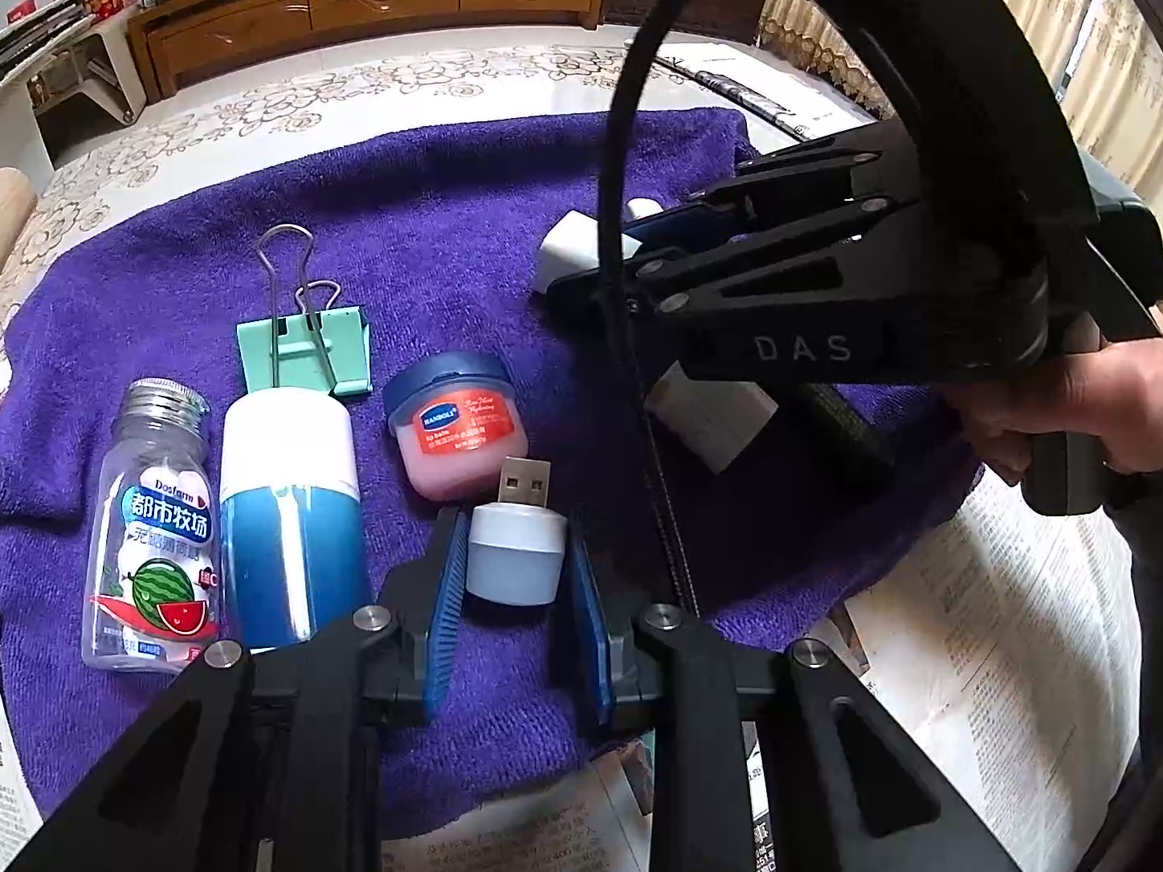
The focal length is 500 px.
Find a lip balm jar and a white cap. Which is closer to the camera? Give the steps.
Lip balm jar: at (452, 404), depth ≈ 12.6 cm
White cap: at (283, 437), depth ≈ 10.2 cm
Compare the depths: 10.2 < 12.6
Answer: white cap
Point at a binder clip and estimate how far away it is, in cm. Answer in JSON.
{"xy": [314, 350], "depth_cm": 14.0}
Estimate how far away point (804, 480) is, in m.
0.143
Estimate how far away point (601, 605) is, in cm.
8.2
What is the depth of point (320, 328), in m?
0.138
